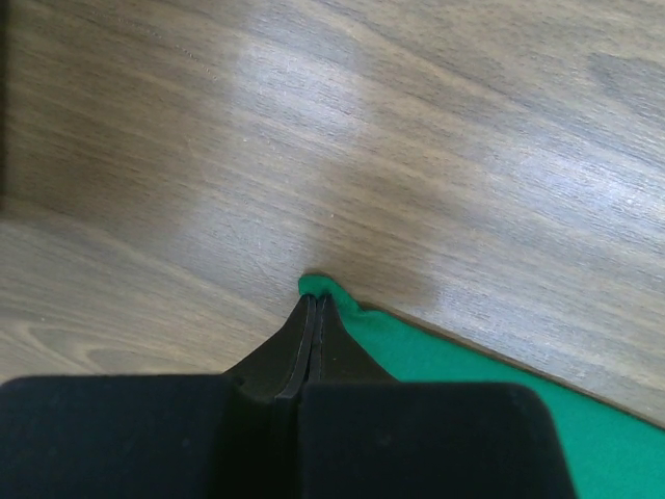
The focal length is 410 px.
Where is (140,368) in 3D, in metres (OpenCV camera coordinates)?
(-0.085, 0.050, 0.177)

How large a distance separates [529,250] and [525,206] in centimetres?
1.5

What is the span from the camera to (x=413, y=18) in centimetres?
11.6

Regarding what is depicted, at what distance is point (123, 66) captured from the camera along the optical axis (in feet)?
0.431

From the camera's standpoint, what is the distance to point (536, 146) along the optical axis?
0.407 feet

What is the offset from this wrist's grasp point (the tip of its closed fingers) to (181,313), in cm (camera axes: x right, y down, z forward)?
(-5.6, 0.5, 1.5)

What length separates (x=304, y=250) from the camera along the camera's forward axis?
147 mm

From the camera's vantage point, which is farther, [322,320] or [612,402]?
[612,402]

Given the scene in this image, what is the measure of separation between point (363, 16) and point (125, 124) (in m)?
0.086

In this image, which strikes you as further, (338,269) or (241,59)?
(338,269)

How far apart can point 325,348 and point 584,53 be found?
0.357 ft

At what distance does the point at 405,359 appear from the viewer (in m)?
0.154

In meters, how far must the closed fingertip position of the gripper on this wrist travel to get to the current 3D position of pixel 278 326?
0.022

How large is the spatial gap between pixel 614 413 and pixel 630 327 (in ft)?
0.119

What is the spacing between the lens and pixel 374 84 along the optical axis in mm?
124

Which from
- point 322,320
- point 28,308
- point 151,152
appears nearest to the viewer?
point 322,320

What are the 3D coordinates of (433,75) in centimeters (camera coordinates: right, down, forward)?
(2.9, -5.3, 12.1)

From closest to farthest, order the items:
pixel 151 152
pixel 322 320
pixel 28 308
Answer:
pixel 322 320
pixel 151 152
pixel 28 308

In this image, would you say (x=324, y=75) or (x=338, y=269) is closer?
(x=324, y=75)

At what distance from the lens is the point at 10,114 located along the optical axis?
0.142 meters

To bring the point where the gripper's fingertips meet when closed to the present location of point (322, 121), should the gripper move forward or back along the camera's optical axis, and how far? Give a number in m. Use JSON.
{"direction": "back", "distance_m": 0.019}

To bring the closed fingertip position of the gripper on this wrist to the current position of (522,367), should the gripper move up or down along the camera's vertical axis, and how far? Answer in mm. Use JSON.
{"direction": "down", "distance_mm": 24}

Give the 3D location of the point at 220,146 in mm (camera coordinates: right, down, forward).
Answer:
(-39, -37, 137)

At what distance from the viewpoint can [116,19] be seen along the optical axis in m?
0.126

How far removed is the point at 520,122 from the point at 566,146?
1.6 cm

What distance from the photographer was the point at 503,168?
0.128 metres

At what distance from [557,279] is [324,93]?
0.100 m
